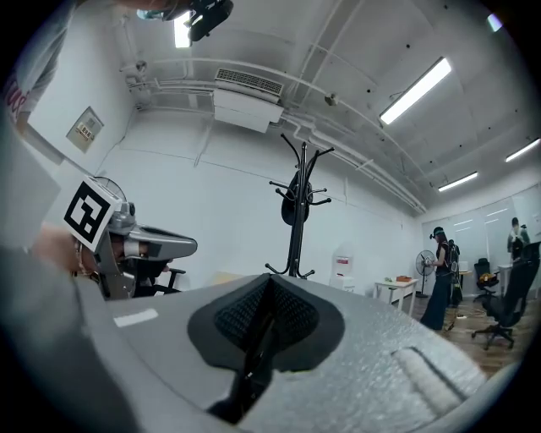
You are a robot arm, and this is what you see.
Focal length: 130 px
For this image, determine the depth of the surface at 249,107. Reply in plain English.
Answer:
Somewhere near 1.39 meters.
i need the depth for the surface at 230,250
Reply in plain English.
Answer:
1.45 meters, roughly.
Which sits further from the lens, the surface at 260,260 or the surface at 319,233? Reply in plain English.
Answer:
The surface at 319,233.
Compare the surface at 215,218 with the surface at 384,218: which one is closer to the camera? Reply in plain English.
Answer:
The surface at 215,218, by the look of it.
